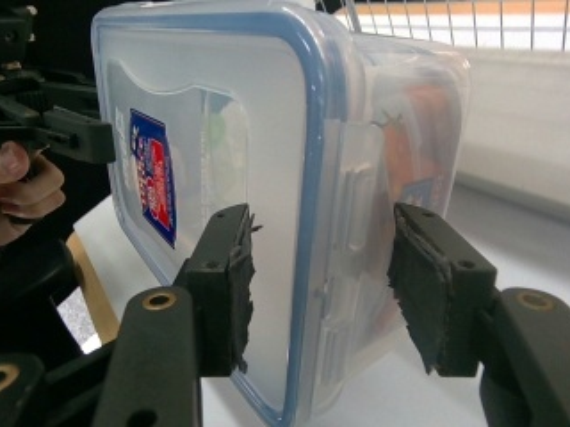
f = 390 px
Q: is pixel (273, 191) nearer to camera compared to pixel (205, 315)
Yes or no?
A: no
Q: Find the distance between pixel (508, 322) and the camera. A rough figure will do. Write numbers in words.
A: six centimetres
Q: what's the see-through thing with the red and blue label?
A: It's a plastic storage container with a clip-on lid.
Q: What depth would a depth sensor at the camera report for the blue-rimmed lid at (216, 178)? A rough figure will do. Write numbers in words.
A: sixteen centimetres
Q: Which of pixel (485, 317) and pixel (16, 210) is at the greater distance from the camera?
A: pixel (16, 210)
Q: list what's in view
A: A clear plastic container with a blue-edged lid, black gripper jaws, part of another black gripper, a person's fingers, a white surface and some wire mesh.
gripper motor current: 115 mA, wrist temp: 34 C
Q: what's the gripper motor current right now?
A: 115 mA
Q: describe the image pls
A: A black gripper has its jaws on either side of the edge of a clear plastic container standing on its side on a white surface, with a hand and more black gripper parts at the left.
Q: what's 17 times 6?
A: 102
